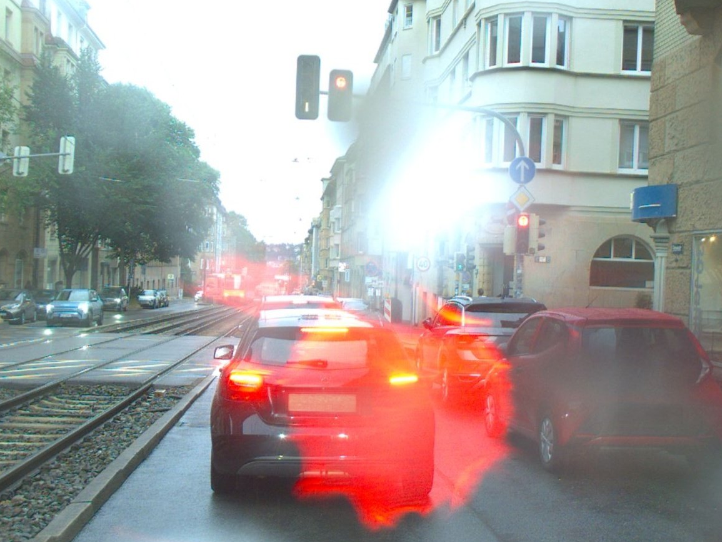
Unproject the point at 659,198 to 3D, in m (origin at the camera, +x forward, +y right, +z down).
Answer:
(18.52, 5.38, -1.25)

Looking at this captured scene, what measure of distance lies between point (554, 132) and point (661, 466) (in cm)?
2642

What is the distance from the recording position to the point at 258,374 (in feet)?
24.7

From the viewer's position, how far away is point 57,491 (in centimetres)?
787

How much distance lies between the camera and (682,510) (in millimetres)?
7970

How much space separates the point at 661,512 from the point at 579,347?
1.55 meters

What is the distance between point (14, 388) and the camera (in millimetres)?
15738

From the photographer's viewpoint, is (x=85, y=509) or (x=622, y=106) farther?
(x=622, y=106)

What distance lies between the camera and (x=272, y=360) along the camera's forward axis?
7.56 m

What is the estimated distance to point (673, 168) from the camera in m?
18.6

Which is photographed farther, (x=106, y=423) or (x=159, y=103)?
(x=159, y=103)

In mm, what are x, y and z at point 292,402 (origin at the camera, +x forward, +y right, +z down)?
(7507, -511, 938)

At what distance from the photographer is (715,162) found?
16.9 meters

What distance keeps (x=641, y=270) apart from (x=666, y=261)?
20039 millimetres

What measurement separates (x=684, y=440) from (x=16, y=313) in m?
38.4

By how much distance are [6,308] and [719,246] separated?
33439 millimetres

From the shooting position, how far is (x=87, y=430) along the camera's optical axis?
11147 mm

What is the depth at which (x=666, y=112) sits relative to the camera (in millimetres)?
19082

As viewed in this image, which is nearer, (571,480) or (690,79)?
(571,480)

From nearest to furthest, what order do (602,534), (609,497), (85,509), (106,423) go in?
(85,509)
(609,497)
(602,534)
(106,423)

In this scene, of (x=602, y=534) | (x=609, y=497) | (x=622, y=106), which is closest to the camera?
(x=609, y=497)

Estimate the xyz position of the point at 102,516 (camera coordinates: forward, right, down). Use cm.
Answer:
(692, -180, 162)

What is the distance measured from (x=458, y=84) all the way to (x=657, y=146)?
24316 millimetres
